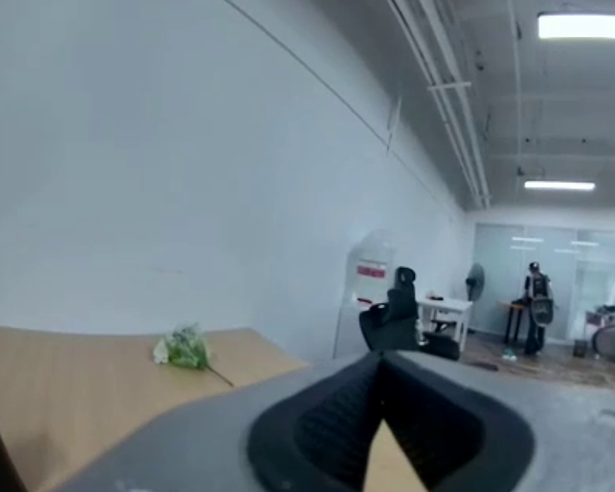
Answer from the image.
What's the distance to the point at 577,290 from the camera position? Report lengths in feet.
7.9 ft

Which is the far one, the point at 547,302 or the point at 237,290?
the point at 547,302

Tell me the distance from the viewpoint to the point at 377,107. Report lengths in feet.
5.4 ft

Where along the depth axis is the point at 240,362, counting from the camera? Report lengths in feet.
2.4 ft

